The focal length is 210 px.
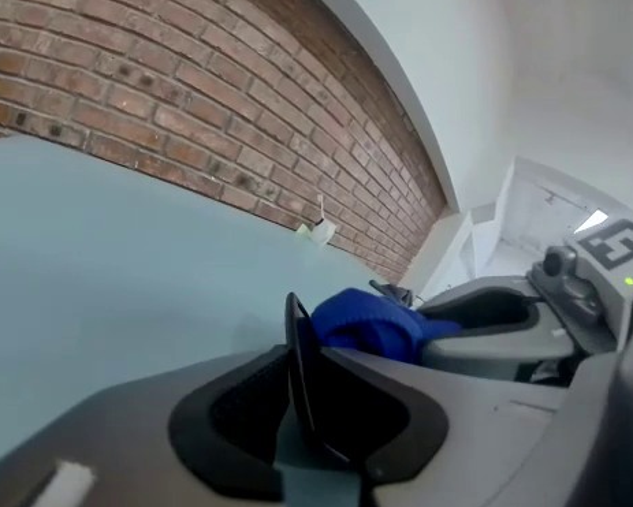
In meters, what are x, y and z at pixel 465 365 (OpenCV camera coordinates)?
(0.088, 0.066, 0.100)

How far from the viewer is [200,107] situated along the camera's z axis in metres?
0.397

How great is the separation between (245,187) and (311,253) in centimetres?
27.8

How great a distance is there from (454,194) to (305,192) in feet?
3.563

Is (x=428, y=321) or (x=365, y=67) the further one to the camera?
(x=365, y=67)

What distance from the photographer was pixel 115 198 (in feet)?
0.733

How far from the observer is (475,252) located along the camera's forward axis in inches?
86.14

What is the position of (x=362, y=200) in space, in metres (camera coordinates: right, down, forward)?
(0.214, -0.243, 0.917)

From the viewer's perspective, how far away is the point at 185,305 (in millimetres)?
161

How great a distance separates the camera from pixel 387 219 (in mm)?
1117

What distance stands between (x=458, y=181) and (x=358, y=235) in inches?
29.99

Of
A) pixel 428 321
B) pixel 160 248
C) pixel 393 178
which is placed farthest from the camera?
pixel 393 178

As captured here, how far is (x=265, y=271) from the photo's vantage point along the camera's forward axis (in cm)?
31.9

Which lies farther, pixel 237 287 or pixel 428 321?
pixel 237 287

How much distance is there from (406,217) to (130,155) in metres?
1.345

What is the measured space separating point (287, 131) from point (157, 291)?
1.911 feet

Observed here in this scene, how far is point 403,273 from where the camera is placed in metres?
1.645

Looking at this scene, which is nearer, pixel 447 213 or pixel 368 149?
pixel 368 149

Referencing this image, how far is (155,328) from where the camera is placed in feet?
0.398

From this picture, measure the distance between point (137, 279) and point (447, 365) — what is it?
245mm

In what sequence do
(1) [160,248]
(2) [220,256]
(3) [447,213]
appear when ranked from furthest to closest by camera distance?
(3) [447,213] → (2) [220,256] → (1) [160,248]

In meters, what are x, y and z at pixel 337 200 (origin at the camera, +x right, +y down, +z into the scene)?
(0.085, -0.217, 0.821)

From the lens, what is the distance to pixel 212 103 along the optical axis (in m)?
0.408
